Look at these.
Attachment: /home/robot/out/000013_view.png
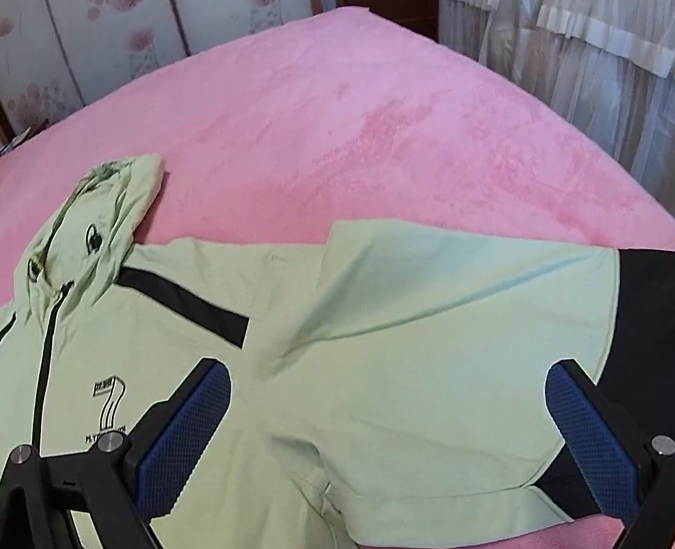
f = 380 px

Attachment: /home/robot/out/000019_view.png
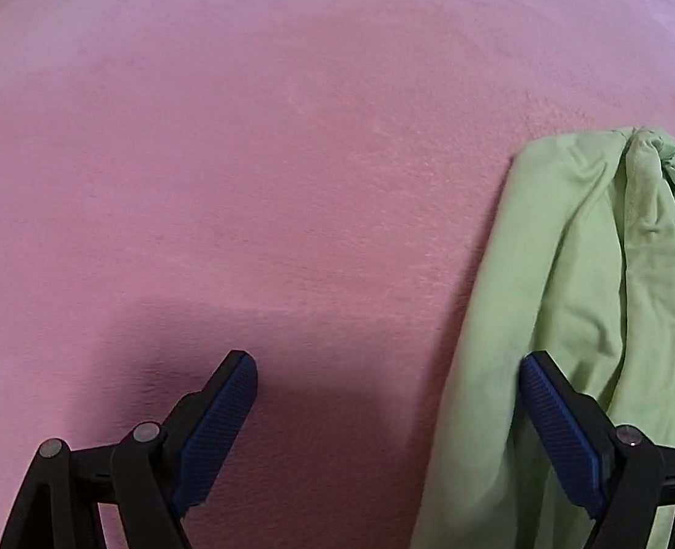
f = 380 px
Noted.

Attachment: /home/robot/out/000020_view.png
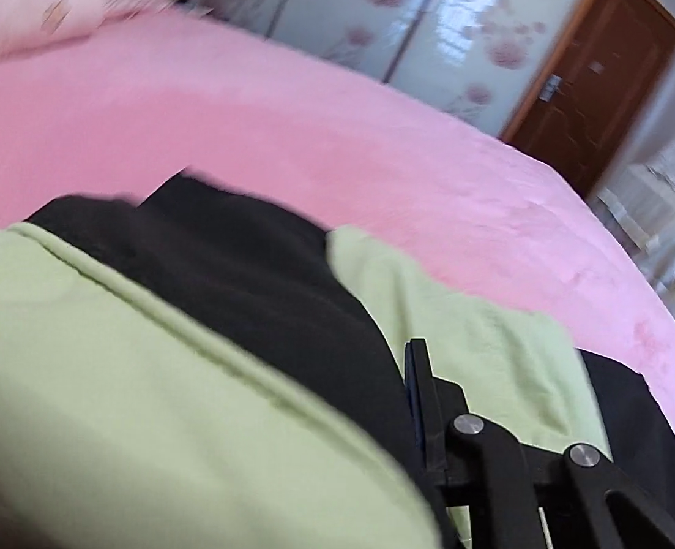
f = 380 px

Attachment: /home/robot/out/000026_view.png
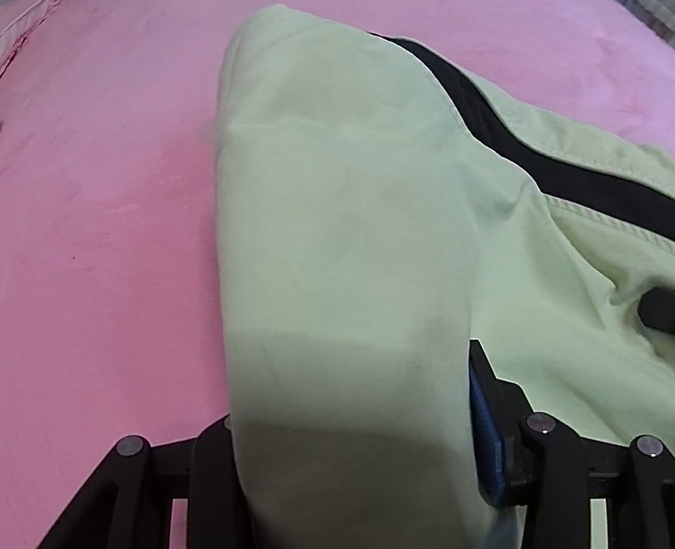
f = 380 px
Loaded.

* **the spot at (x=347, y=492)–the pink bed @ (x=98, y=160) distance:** 45.6 centimetres
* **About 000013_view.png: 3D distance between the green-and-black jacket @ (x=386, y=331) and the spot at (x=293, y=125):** 34.5 centimetres
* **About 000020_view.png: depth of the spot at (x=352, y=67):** 173.0 centimetres
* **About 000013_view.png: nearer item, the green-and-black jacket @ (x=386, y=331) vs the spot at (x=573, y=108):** the green-and-black jacket @ (x=386, y=331)
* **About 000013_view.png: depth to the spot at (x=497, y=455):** 16.8 centimetres
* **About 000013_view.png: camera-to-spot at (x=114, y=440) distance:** 7.1 centimetres
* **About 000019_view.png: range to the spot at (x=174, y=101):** 18.8 centimetres
